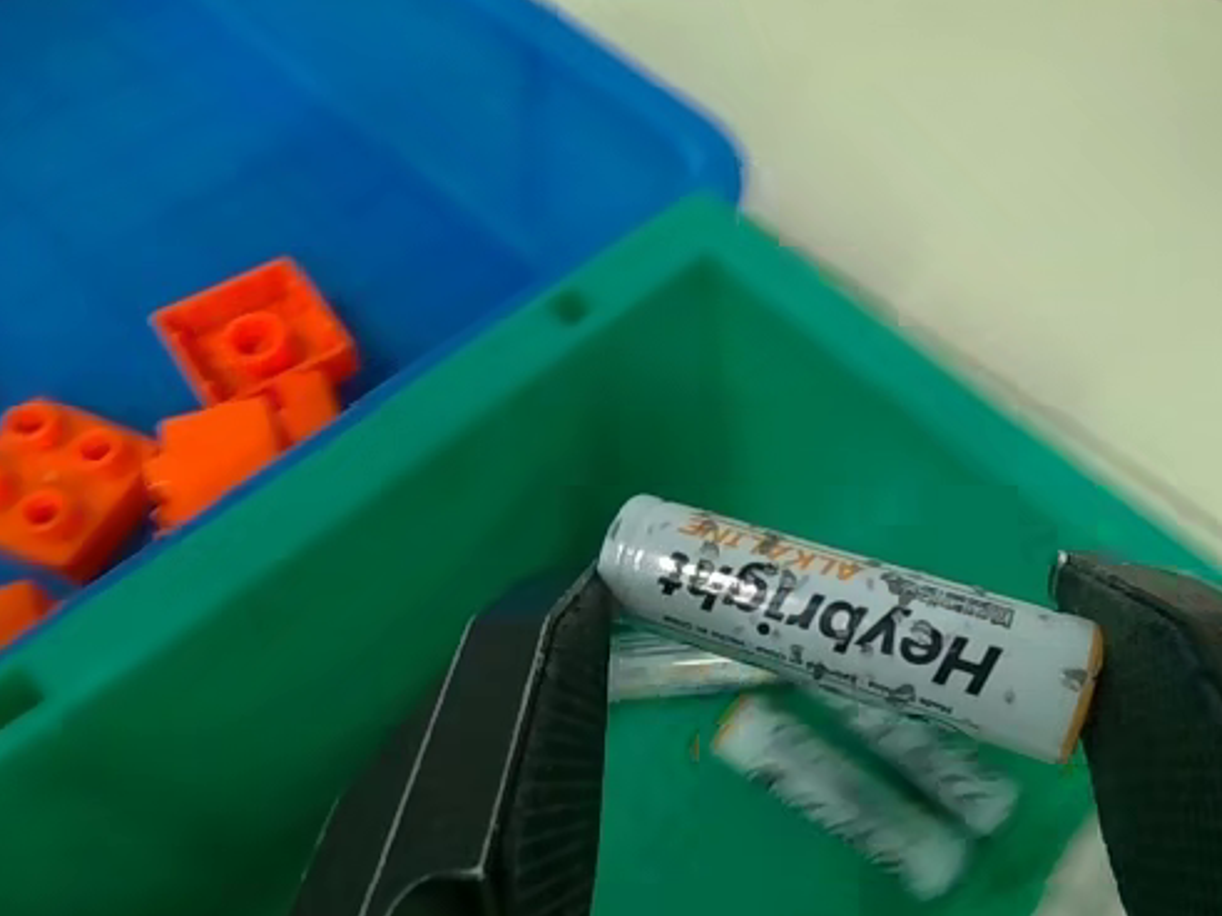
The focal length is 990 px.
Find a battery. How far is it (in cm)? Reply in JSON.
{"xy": [902, 638], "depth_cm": 9.0}
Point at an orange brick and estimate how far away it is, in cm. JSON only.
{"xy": [48, 494], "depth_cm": 18.5}
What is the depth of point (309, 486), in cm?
12.9
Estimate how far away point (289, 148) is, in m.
0.26
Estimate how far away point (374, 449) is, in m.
0.13
